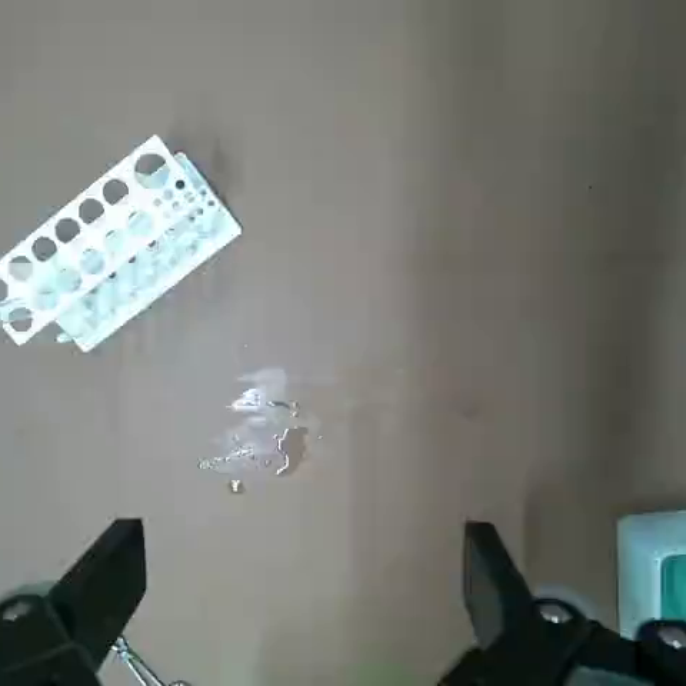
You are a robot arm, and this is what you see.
Approach-axis distance from fingertips to the white test-tube rack near (97, 242), please.
(A) 34.8cm (B) 74.1cm (C) 336.4cm (D) 157.9cm

A

Find the gripper-frame vertical offset from the pointing axis to the white test-tube rack near (97, 242).
(A) 10.4cm up (B) 10.4cm down

A

Does the white test-tube rack near (97, 242) appear on the left or right relative to the tool tip?
(A) left (B) right

A

